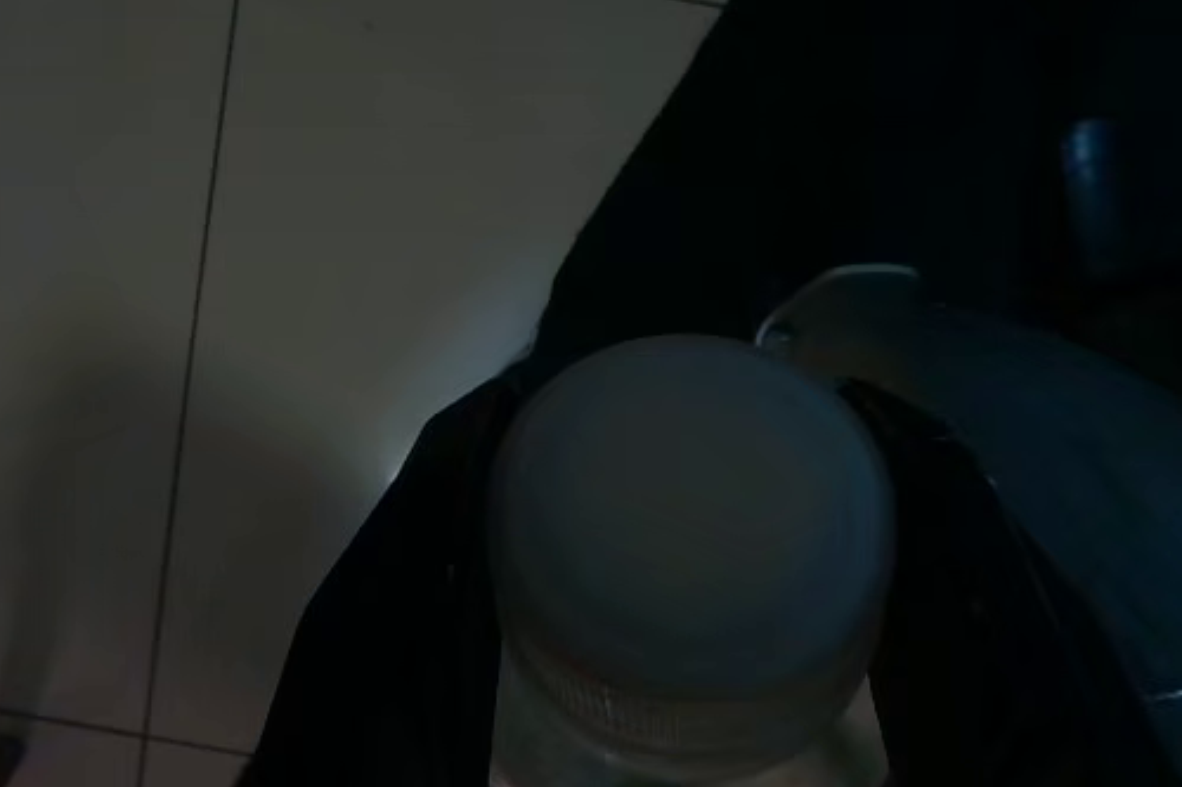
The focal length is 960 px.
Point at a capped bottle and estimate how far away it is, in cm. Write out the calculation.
Pixel: (693, 540)
Edge pixels: (495, 601), (885, 601)
Size in the image = 885 − 495 = 390 px
True size ≈ 3.3 cm
Distance from the camera = focal length × true size ÷ size in the image = 960 × 3.3 ÷ 390 = 8.1 cm
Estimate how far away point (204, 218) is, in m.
0.646
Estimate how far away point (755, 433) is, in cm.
8.7
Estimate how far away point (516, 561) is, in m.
0.082
